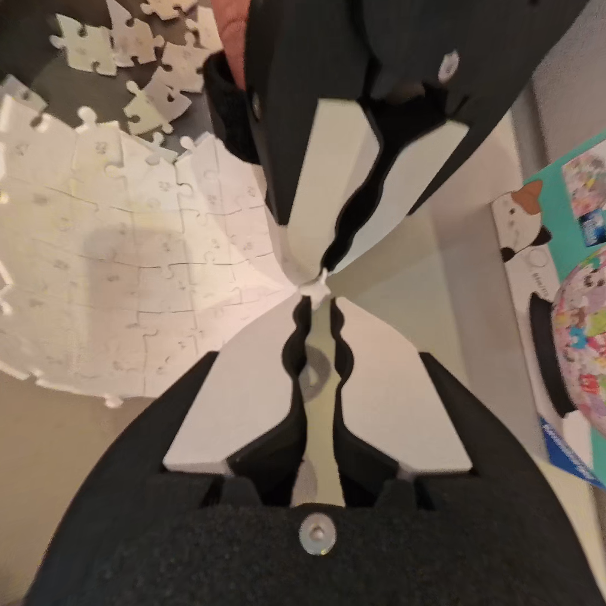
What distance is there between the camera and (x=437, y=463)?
60 mm

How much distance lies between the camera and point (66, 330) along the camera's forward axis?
13.1 centimetres

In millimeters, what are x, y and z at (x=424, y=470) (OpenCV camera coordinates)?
(25, 35, 59)

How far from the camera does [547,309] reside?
180 millimetres

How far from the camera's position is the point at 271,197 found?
0.10m

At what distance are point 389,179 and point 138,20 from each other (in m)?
0.20

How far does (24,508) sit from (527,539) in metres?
0.23

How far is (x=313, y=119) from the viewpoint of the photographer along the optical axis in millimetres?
81

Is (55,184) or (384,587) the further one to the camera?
(55,184)

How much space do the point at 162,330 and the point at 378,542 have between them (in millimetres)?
149

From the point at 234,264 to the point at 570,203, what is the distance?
18.9cm

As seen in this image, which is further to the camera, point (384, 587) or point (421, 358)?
point (421, 358)

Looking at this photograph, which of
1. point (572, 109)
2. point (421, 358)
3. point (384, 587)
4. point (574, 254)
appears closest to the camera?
point (384, 587)

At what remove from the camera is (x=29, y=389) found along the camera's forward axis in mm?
175

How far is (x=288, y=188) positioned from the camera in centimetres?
9.5

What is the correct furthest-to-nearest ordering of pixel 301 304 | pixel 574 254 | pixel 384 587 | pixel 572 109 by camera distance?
1. pixel 572 109
2. pixel 574 254
3. pixel 301 304
4. pixel 384 587

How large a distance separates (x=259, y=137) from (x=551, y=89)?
27.7 cm

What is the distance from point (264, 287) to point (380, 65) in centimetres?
12.5

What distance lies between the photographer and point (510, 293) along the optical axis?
0.21 meters

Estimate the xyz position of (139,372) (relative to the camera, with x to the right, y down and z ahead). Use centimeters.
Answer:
(-7.8, 3.3, 14.7)

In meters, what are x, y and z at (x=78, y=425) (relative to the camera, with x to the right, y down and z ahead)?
(-0.126, 0.070, 0.174)

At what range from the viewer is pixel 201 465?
0.06 m

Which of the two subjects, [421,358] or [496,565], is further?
[421,358]
